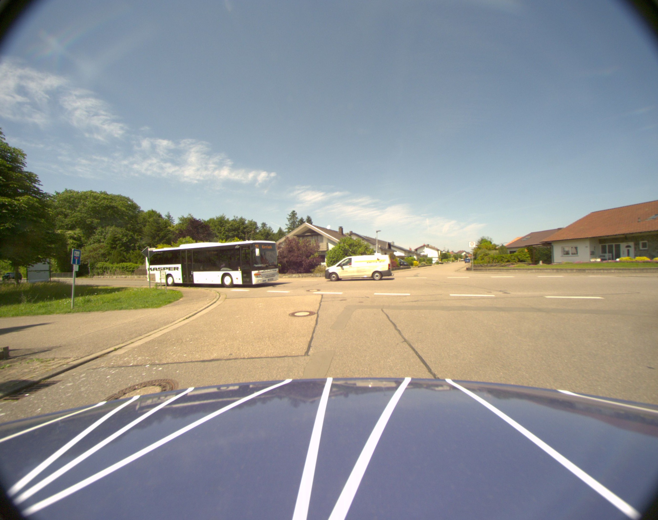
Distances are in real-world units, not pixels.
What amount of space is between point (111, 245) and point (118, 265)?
8.09 m

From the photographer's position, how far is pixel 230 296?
474 inches

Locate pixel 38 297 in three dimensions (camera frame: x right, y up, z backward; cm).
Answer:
(-1578, -187, -1250)

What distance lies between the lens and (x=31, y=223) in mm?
12324

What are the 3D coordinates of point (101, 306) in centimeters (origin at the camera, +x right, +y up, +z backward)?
(-1023, -197, -1035)

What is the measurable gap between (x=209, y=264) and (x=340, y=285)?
1192 cm

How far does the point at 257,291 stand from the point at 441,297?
9903mm

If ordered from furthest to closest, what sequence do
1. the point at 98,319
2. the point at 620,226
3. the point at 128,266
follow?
the point at 128,266
the point at 620,226
the point at 98,319

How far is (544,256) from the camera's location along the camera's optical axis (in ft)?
122

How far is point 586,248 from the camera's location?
29294mm

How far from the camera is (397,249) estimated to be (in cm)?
7113

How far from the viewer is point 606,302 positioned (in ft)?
24.6

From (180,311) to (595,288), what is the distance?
17.6 metres

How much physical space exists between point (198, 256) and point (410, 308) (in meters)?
15.9

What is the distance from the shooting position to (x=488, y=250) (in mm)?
53671

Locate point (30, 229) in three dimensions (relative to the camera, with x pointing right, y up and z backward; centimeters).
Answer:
(-1724, 190, -1329)

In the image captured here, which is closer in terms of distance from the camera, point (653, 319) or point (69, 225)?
point (653, 319)

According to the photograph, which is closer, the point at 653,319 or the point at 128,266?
the point at 653,319

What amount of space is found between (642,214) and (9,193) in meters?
55.5

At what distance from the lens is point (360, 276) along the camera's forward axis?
1687 centimetres

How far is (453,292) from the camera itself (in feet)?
34.9

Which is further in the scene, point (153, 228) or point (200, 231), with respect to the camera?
point (153, 228)

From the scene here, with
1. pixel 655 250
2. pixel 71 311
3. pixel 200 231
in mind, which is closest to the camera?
pixel 71 311
